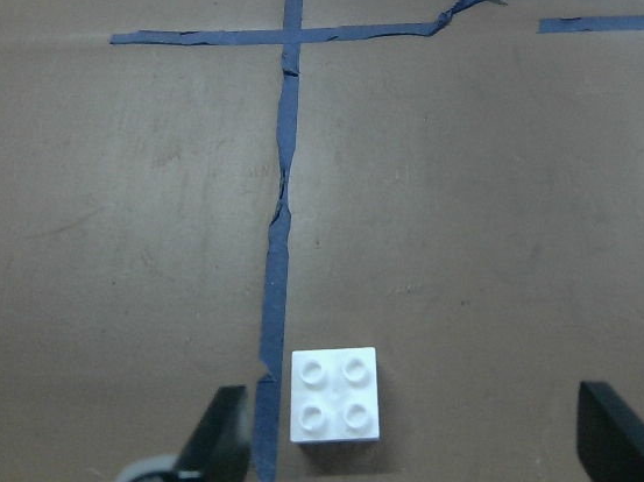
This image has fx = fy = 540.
**Judging by the image, how wide do you think the block at x=333, y=382 is? Use cm. Just the number.**
3.1

**Camera distance of the block at x=333, y=382? Use cm. Just the number.**
19.9

